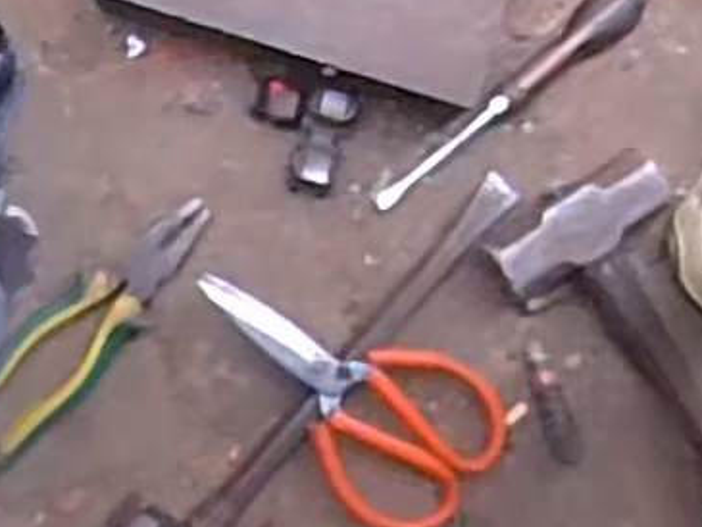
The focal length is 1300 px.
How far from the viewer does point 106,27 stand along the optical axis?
0.755 m

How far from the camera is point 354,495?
766mm

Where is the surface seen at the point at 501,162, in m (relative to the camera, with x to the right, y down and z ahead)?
(0.087, -0.060, 0.780)

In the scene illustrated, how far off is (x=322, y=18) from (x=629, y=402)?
11.49 inches

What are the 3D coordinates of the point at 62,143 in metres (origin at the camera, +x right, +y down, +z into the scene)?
(-0.171, -0.071, 0.759)

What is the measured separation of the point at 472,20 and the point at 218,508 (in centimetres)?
31.2

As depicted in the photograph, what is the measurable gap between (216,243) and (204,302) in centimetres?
3.6

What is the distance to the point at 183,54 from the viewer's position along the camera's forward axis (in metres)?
0.756

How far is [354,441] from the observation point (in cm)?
76.3

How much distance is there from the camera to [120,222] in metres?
0.762

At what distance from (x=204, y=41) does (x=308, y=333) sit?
182 mm

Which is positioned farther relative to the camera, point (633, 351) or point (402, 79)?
point (633, 351)

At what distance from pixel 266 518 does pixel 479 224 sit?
21.2 cm

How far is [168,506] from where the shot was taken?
2.498ft

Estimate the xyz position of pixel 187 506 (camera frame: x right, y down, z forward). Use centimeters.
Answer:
(-9.6, 14.2, 75.9)

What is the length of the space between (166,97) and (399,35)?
0.144m

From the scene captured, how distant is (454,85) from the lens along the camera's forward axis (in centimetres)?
71.9

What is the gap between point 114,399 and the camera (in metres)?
0.762

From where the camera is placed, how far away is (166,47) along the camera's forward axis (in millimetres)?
756
